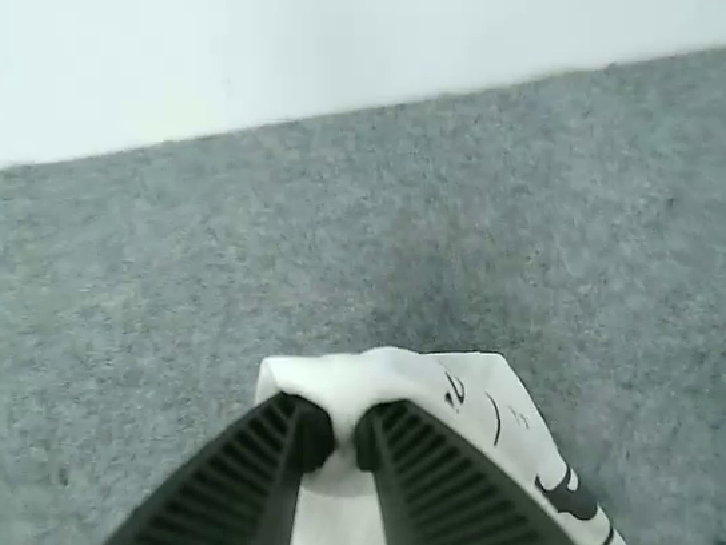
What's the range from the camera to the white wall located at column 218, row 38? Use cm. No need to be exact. Approximately 39 cm.
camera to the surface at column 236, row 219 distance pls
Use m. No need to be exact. Approximately 0.42 m.
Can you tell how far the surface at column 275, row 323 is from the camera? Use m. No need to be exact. Approximately 0.39 m.
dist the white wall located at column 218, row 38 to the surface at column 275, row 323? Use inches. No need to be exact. Approximately 7 in.
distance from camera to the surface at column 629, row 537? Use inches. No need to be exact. Approximately 13 in.
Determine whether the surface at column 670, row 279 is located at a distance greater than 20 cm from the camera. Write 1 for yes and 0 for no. 1
